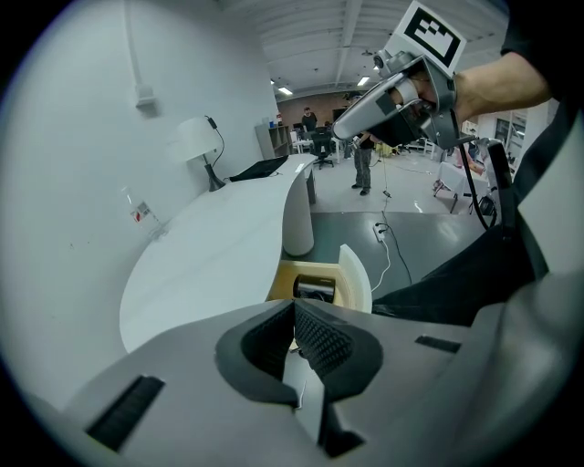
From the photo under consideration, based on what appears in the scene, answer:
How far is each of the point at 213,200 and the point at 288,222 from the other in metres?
0.52

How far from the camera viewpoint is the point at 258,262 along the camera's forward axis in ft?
0.84

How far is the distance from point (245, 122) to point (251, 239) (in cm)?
123.0

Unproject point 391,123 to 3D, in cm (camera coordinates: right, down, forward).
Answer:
(12.1, -13.4, 11.7)

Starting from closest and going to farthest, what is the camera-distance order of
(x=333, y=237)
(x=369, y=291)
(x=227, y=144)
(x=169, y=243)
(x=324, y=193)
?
(x=369, y=291), (x=169, y=243), (x=227, y=144), (x=333, y=237), (x=324, y=193)

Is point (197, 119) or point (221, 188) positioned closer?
point (197, 119)

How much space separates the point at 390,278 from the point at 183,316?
1.13 m

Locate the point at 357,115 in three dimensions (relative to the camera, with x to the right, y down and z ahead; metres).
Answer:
(0.070, -0.128, 0.112)

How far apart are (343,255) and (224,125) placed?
111.6 centimetres

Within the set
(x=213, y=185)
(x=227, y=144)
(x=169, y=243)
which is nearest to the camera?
(x=169, y=243)

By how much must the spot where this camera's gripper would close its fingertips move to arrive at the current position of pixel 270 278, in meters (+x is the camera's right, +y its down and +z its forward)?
(-0.043, 0.022, 0.115)

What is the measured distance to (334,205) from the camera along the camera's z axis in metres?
2.03

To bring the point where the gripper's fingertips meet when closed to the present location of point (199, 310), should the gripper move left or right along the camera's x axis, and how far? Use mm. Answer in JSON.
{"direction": "left", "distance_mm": 168}

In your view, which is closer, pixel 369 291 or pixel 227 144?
pixel 369 291

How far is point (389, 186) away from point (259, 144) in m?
2.34

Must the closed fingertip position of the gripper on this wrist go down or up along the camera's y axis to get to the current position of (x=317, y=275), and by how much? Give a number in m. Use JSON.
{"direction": "down", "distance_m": 0.064}

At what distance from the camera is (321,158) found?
137.82 inches

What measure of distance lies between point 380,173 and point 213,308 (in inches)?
139.59

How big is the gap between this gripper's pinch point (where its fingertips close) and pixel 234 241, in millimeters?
253

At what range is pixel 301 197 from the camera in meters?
0.89

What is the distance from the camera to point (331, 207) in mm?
2010

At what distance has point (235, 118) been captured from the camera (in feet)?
2.82

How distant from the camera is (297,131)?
3566 millimetres

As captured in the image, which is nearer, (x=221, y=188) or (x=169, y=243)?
(x=169, y=243)

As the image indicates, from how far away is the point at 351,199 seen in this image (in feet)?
6.80

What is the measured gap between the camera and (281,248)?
0.892 ft

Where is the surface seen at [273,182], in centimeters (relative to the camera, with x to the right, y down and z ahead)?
(-7.6, -21.5, 55.1)
